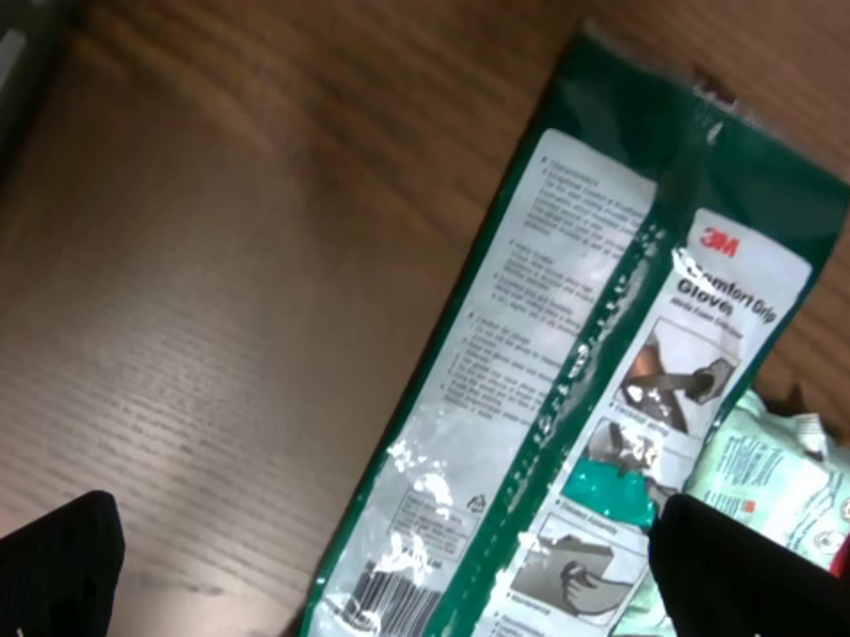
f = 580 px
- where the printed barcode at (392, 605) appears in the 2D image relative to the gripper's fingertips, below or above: below
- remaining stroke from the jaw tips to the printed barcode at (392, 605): 10cm
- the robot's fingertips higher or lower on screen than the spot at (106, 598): higher
